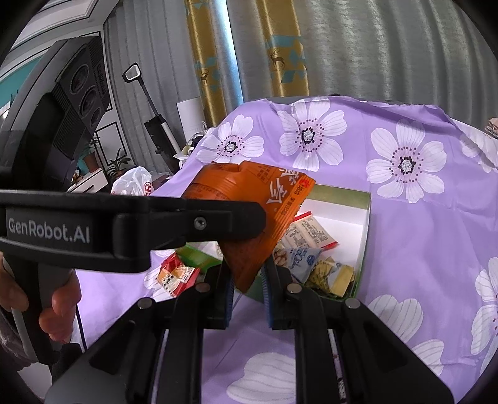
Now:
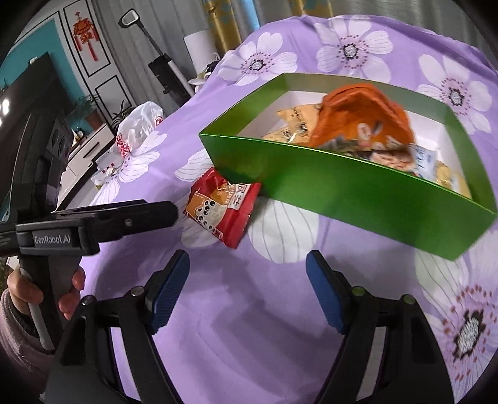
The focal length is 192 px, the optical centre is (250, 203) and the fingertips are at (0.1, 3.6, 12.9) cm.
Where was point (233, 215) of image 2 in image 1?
[182, 286]
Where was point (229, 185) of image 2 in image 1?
[183, 266]
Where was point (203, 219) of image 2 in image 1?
[166, 286]
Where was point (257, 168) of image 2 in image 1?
[199, 260]
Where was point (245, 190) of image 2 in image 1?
[191, 272]
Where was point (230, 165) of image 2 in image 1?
[184, 254]
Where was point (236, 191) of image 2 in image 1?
[186, 271]
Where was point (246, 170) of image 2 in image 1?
[193, 259]
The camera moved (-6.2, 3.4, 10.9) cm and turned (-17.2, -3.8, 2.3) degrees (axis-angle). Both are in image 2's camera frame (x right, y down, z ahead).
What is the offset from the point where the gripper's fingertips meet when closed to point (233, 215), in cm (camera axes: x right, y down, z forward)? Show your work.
Same point in image 1: (182, 286)
Lens distortion: too large to triangulate
Estimated depth ≈ 17.2 cm
Right of the camera = (x - centre x) × depth / focal length = (233 - 250) × 17.2 / 192 = -1.5 cm
Down from the camera = (y - centre y) × depth / focal length = (215 - 203) × 17.2 / 192 = 1.1 cm
From the fingertips = (right, down, depth) - fingertips = (-1.5, 1.1, 17.2) - (0.1, 3.6, 12.9) = (-1.6, -2.5, 4.3) cm
Between the fingers? no
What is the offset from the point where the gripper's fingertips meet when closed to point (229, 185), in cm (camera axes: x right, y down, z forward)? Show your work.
Same point in image 1: (183, 266)
Lens distortion: too large to triangulate
Estimated depth ≈ 18.9 cm
Right of the camera = (x - centre x) × depth / focal length = (229 - 250) × 18.9 / 192 = -2.1 cm
Down from the camera = (y - centre y) × depth / focal length = (185 - 203) × 18.9 / 192 = -1.8 cm
From the fingertips = (right, down, depth) - fingertips = (-2.1, -1.8, 18.9) - (0.1, 3.6, 12.9) = (-2.2, -5.4, 6.0) cm
Between the fingers? no
